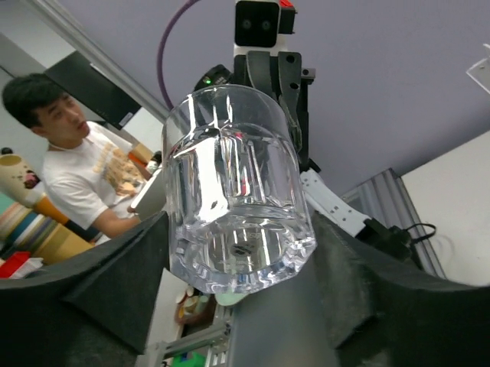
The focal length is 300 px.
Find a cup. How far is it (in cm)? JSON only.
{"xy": [242, 237], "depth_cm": 12.8}
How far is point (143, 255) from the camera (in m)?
0.112
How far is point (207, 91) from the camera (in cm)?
16.2
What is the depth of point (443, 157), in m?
0.654
